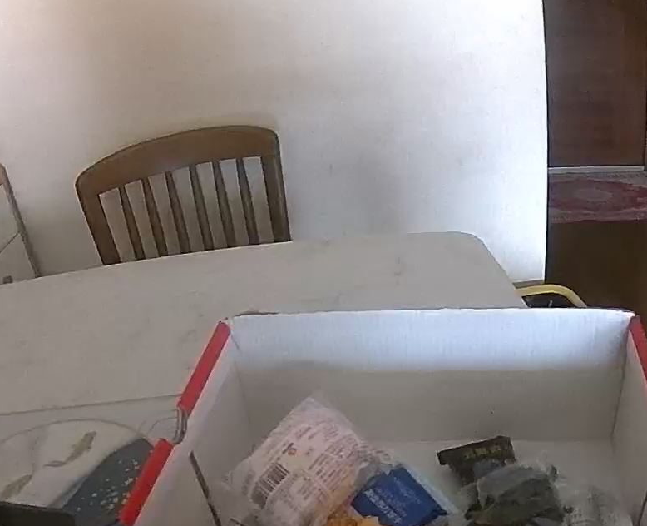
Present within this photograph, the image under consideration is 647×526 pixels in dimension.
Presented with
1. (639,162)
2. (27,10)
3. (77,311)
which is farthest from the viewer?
(639,162)

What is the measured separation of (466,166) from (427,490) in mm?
1128

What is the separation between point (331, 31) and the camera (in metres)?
1.251

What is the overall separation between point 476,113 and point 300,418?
1121 millimetres

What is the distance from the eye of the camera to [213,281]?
0.709 metres

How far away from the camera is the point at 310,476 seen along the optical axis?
1.015 ft

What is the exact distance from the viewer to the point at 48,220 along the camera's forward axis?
4.720 feet

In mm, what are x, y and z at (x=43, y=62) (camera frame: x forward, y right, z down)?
(1266, -625, -481)

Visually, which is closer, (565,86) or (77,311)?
(77,311)

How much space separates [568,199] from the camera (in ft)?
8.679

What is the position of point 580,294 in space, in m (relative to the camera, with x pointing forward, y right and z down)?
(1.980, 0.866, 0.081)

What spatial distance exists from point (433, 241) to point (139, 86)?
0.868 metres

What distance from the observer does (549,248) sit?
2.299 metres

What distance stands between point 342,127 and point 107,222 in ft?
1.800

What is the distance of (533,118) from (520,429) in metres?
1.062

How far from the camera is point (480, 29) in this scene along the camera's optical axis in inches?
48.70

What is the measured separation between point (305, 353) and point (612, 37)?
2.892 meters

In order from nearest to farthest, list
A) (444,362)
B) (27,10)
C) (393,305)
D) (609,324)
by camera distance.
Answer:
(609,324), (444,362), (393,305), (27,10)

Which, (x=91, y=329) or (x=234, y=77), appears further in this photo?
(x=234, y=77)

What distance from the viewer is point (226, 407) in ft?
1.305

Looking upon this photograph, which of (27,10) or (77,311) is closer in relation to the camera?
(77,311)

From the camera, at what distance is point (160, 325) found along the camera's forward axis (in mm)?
642

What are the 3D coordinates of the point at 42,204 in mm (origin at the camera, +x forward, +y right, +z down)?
(1418, -683, -166)
